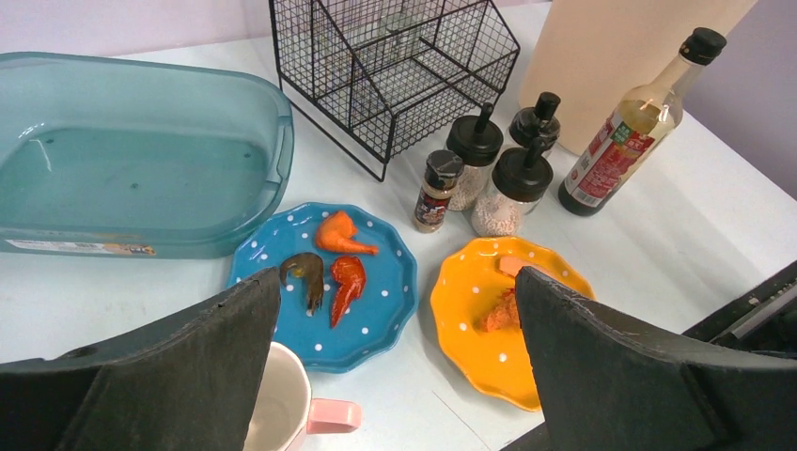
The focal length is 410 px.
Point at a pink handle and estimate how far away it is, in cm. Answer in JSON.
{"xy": [335, 415], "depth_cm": 28.2}
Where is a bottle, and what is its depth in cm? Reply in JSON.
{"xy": [646, 116], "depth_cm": 43.1}
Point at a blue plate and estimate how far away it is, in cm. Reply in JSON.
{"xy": [333, 349], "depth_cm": 39.8}
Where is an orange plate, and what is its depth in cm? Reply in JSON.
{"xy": [488, 354], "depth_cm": 41.7}
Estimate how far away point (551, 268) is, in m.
0.485
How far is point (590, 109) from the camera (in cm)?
56.9
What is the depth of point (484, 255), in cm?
48.2
